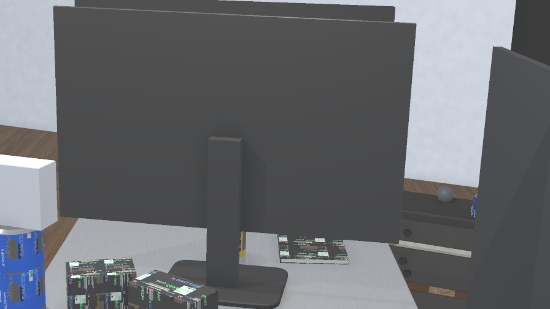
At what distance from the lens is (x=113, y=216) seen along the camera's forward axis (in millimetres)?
1457

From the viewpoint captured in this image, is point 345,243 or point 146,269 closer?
point 146,269

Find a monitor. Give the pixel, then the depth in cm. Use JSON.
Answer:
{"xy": [233, 130], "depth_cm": 138.7}

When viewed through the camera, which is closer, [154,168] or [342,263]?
[154,168]

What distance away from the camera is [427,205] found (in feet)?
9.16

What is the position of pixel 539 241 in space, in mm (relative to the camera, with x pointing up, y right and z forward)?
(-162, 491, 1490)

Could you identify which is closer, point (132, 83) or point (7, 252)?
point (7, 252)

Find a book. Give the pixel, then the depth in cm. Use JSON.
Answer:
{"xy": [311, 250], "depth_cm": 162.5}

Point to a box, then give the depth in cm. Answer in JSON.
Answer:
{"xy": [99, 283], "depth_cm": 129.5}

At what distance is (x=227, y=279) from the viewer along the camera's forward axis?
1.43 metres

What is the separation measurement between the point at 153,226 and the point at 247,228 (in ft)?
1.29

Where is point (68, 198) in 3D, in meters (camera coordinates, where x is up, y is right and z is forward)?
(-0.080, -0.376, 1.460)

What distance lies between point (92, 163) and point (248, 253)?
378mm

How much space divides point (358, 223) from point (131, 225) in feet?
1.92

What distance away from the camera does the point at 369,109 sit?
134.6 centimetres

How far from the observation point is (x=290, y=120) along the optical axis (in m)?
1.37

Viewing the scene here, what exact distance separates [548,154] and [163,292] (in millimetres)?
734

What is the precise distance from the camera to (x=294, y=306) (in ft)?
4.57

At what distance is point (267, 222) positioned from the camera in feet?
4.66

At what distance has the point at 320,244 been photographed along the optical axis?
165.7cm
